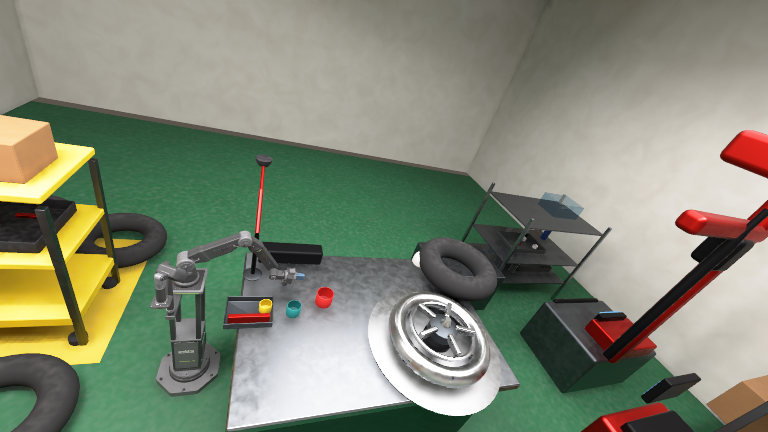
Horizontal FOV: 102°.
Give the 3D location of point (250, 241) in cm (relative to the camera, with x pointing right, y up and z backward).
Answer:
(-76.6, -14.6, -178.5)

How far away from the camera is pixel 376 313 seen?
2.11 metres

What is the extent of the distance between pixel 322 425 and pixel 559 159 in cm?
549.2

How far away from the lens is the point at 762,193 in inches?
127.17

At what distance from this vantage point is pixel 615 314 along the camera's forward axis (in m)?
3.09

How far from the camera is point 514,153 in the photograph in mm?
6423

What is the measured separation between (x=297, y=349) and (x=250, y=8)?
525.9 cm

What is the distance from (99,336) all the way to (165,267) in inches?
69.39

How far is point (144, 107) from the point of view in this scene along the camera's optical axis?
519.4 cm

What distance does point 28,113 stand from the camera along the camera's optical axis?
430.5cm

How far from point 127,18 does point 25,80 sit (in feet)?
5.53

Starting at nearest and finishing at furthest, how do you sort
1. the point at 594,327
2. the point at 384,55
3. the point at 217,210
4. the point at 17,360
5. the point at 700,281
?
1. the point at 17,360
2. the point at 700,281
3. the point at 594,327
4. the point at 217,210
5. the point at 384,55

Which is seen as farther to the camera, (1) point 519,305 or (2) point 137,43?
(2) point 137,43

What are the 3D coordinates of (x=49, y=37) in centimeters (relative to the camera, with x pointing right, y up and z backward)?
(-473.7, 252.8, -440.7)

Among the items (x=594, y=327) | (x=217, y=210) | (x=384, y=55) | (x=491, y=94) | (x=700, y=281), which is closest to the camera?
(x=700, y=281)

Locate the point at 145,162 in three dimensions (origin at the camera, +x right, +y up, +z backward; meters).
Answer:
(-3.193, 0.716, -4.166)

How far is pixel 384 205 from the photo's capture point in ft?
16.87

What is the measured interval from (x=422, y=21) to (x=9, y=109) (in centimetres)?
626.9

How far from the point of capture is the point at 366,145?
6671 mm

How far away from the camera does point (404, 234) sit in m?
4.59

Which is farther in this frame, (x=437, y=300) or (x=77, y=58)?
(x=77, y=58)

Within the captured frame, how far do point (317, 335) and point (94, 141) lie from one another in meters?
4.58

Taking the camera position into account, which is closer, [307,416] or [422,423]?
[307,416]
